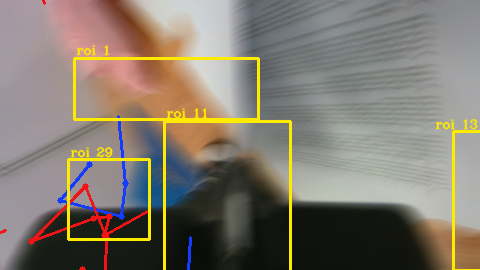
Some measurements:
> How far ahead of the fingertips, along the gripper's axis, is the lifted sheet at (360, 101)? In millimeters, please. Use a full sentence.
Looking down the gripper's axis, the fingertips are behind the lifted sheet at (360, 101) by 60 millimetres.
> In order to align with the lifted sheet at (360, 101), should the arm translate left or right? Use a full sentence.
To reach the lifted sheet at (360, 101), the hand has to go right.
